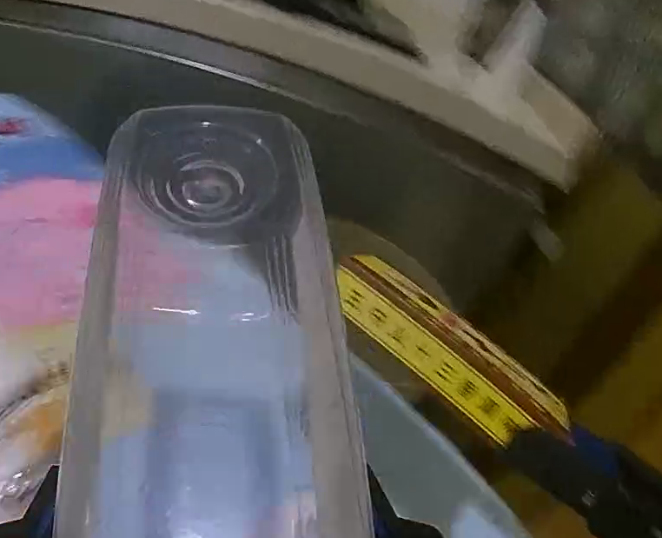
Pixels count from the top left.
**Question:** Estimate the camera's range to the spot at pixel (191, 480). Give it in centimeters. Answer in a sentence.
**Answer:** From the lens, the spot at pixel (191, 480) is about 8.8 centimeters away.

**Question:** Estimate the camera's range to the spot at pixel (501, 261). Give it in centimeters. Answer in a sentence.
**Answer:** The spot at pixel (501, 261) has a depth from the camera of 68.0 centimeters.

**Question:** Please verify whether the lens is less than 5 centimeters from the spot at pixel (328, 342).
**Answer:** no

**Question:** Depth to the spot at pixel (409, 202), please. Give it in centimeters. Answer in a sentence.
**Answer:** The camera sees the spot at pixel (409, 202) at a depth of 64.2 centimeters.

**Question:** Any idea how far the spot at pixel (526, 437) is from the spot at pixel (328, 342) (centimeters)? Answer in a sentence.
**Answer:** The real-world distance between the spot at pixel (526, 437) and the spot at pixel (328, 342) is approximately 11.9 centimeters.

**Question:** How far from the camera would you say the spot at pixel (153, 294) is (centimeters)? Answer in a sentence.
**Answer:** The estimated depth of the spot at pixel (153, 294) from the camera is 11.2 centimeters.

